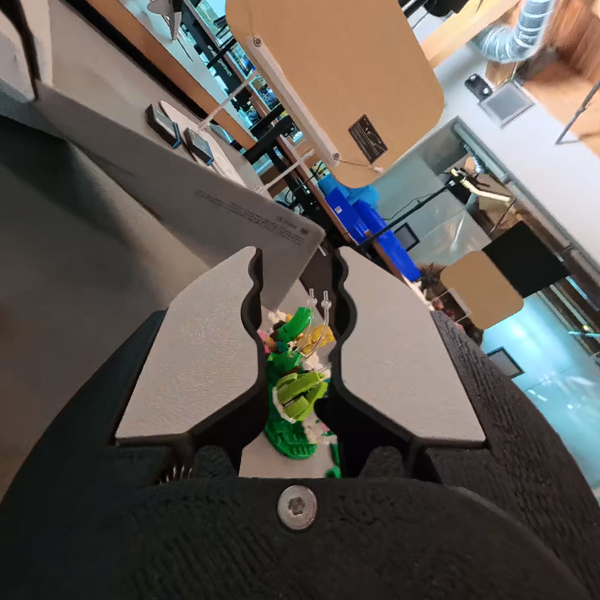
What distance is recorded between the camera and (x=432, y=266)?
2.39 metres

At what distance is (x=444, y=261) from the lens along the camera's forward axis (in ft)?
12.45

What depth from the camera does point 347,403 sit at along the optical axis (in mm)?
72

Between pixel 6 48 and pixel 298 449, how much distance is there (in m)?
0.27

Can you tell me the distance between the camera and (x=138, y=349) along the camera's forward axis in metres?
0.08

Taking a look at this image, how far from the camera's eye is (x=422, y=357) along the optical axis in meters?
0.08

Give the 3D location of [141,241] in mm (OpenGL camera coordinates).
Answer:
(-119, 45, -251)

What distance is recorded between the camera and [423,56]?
515 mm

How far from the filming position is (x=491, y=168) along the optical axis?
3.71 meters

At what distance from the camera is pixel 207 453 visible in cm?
6.2

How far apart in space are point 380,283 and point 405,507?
0.07 meters

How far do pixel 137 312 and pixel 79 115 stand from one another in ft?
0.36

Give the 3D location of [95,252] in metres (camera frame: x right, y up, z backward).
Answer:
(-0.125, 0.030, -0.205)

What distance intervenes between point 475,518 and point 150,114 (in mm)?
495

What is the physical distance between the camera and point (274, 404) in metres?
0.26

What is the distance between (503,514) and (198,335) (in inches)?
2.74

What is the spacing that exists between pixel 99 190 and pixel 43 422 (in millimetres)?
175

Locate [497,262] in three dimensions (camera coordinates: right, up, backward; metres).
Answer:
(0.911, 0.180, -1.554)
